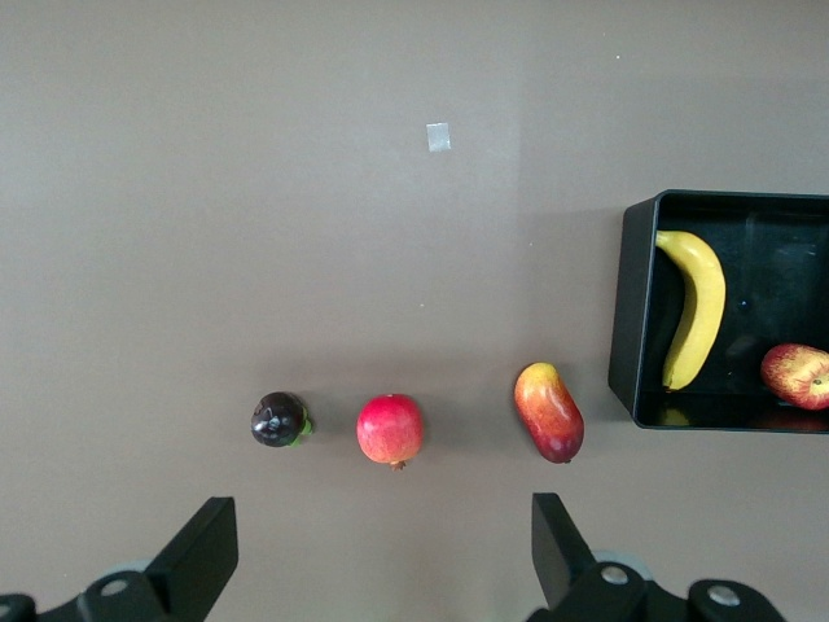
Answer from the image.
The small dark purple fruit lies roughly 42.4 centimeters from the fingertips.
The left/right gap between the gripper fingers and the red-yellow mango measures 15.6 centimeters to the right.
The red-yellow mango lies ahead of the gripper tips, along the gripper axis, by 39.0 centimeters.
